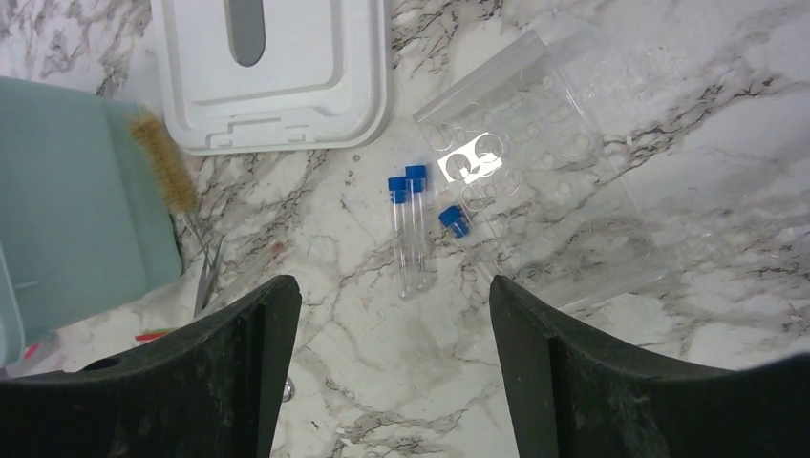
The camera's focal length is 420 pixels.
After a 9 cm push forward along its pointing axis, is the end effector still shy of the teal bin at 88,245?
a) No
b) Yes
b
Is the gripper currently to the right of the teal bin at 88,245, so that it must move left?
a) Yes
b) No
a
